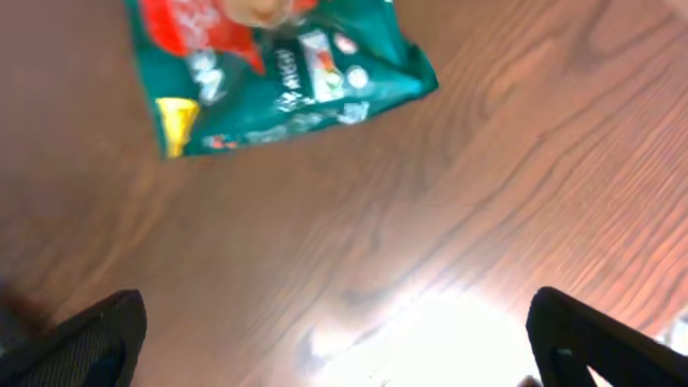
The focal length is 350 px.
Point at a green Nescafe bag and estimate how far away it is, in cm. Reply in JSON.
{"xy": [335, 69], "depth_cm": 24.5}
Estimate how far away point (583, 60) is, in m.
0.322
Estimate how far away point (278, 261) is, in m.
0.333
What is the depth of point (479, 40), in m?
0.320
